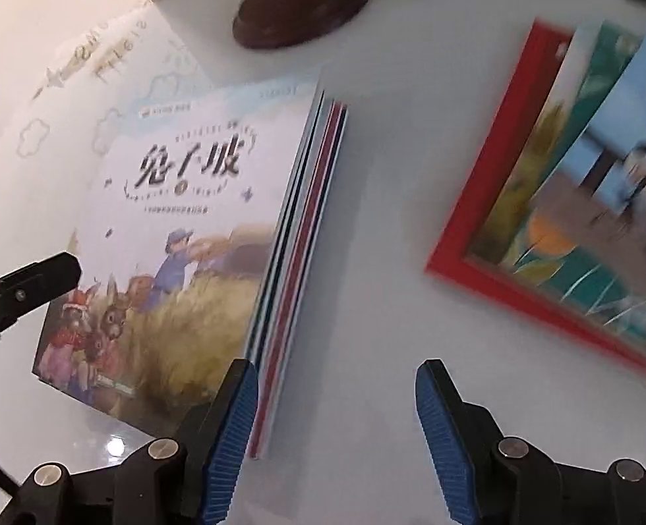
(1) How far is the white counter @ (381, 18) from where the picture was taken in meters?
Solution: approx. 0.300 m
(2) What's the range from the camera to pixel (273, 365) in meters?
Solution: approx. 0.203 m
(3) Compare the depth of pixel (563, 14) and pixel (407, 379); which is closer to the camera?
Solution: pixel (407, 379)
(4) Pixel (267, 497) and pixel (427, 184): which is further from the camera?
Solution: pixel (427, 184)
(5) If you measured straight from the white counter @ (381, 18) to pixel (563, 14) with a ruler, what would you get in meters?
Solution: approx. 0.158 m
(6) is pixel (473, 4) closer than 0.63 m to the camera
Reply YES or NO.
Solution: YES
